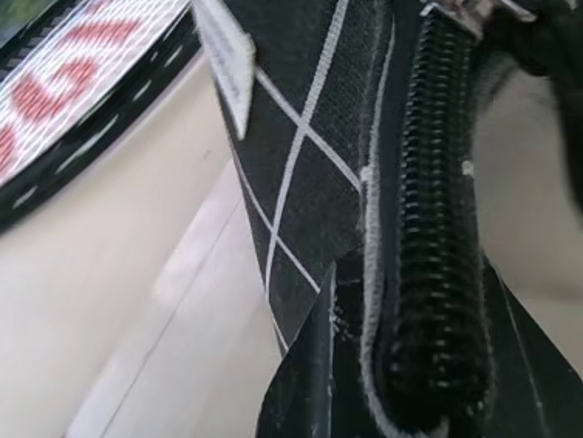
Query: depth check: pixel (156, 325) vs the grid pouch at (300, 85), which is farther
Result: pixel (156, 325)
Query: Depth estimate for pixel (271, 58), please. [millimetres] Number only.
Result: 115
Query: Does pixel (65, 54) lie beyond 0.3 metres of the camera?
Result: Yes.
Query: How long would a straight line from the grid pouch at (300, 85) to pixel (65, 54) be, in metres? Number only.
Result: 0.356
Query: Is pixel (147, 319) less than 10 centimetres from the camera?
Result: No.
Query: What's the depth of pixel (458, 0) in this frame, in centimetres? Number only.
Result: 7.4
